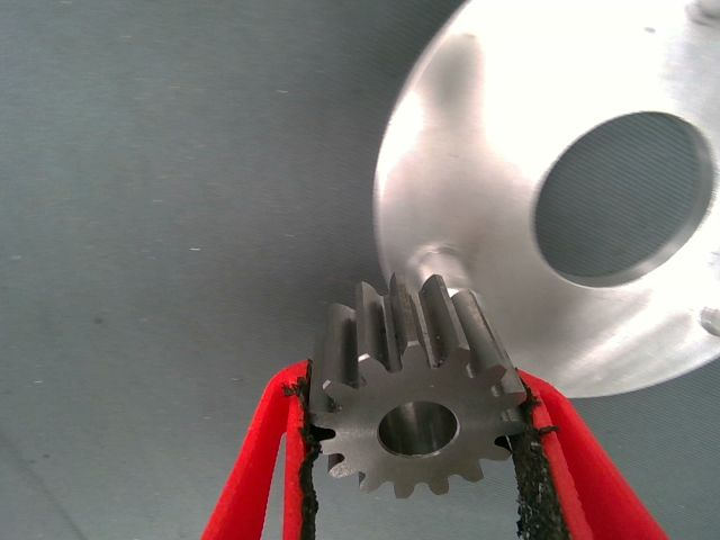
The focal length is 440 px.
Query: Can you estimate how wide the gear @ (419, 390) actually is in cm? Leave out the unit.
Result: 3.6
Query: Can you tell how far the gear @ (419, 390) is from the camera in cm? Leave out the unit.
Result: 7.6
